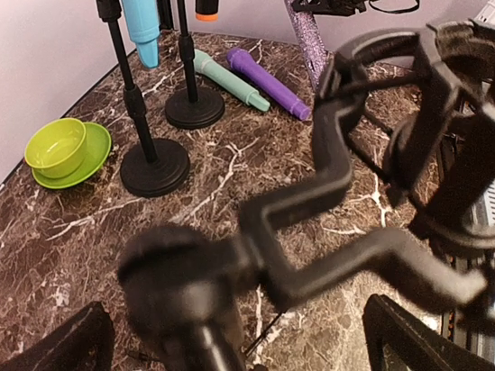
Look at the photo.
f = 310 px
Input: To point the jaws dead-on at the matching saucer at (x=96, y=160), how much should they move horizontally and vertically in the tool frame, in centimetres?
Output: 22.4 to the left, then 11.1 down
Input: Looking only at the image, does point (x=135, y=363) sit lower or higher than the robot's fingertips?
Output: Lower.
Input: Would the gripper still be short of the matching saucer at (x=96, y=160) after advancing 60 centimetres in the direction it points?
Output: Nope.
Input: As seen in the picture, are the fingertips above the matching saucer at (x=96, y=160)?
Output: Nope.
